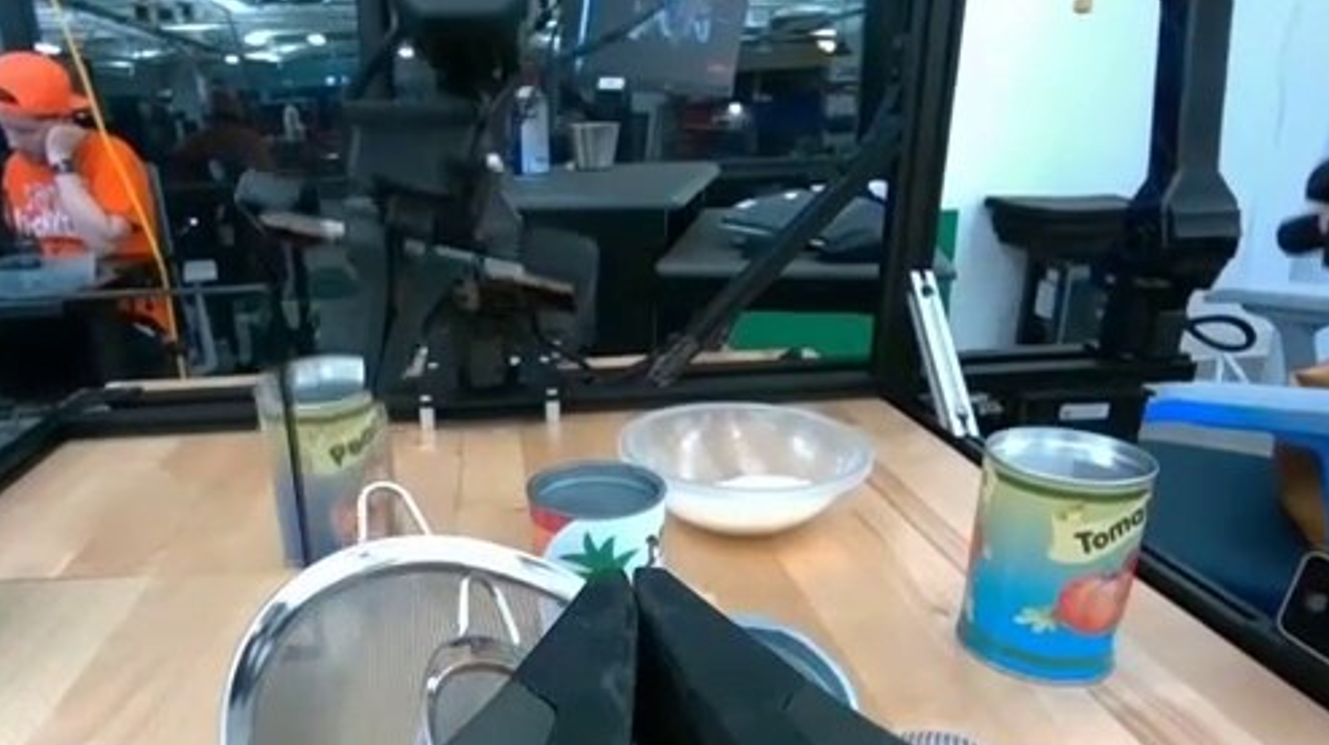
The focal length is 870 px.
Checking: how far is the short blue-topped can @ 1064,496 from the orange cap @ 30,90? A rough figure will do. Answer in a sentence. The Euclidean distance from the short blue-topped can @ 1064,496 to the orange cap @ 30,90 measures 100 inches.
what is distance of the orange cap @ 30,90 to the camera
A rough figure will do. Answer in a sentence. Relative to the camera, the orange cap @ 30,90 sits at a depth of 86 inches.
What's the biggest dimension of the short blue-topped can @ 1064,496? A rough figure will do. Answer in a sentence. End to end, the short blue-topped can @ 1064,496 spans about 5 inches.
